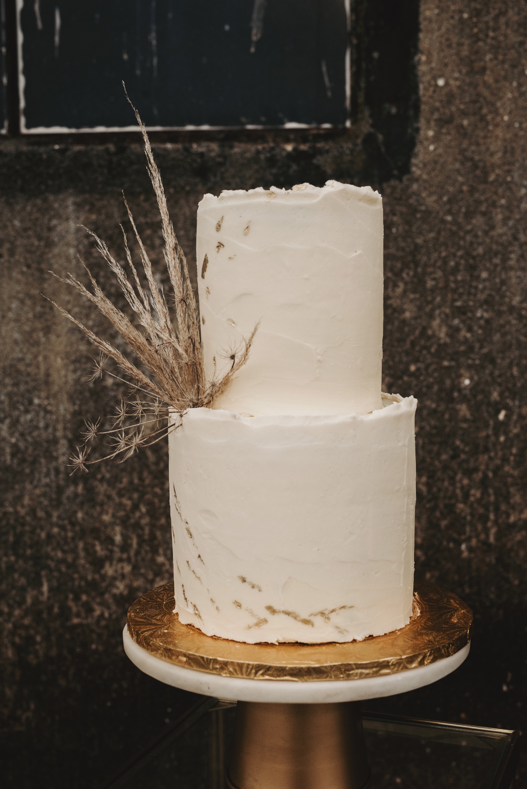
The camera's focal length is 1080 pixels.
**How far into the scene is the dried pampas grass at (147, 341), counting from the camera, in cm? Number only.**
100.6

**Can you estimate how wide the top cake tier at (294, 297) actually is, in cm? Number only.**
16.1

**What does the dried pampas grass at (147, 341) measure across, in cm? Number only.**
18.0

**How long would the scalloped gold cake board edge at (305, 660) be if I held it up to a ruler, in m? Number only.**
0.282

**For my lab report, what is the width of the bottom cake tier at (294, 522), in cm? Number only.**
20.8

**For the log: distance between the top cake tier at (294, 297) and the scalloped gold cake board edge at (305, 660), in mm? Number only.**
307

